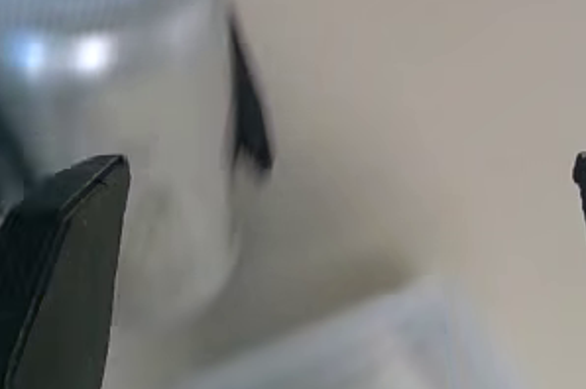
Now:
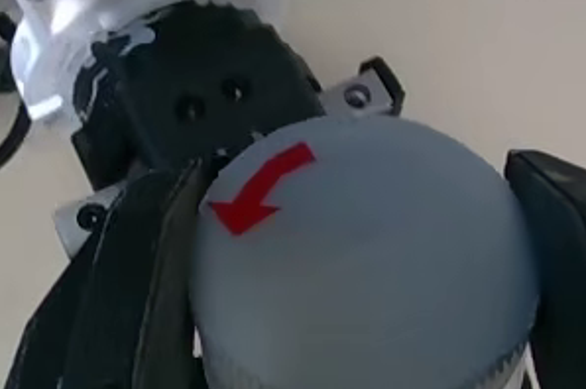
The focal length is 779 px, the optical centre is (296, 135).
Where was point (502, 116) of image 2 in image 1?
[315, 8]
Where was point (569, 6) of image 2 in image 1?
out of view
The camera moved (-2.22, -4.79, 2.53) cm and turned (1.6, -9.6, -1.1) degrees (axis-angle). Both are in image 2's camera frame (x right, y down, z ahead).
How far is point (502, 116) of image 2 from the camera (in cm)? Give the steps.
Match in image 1: (315, 8)
Lens distortion: small
Without the rotation = (315, 8) rotated by (-1.6, 9.6, 1.1) degrees = (449, 30)
Disparity in y = 30 - 116 = -86 px
Pixels from centre = 30 - 135 = -105 px
Depth = (focal length * move down - pixels from centre * move ahead) / disparity = (779 * (-4.79) - (-105) * 2.53) / (-86) = (-3731.41 - (-265.65)) / (-86) = -3465.76 / (-86) = 40.3 cm
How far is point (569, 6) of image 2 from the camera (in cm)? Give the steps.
Match in image 1: out of view, so can't triangulate
Depth by eye ≈ 45.5 cm
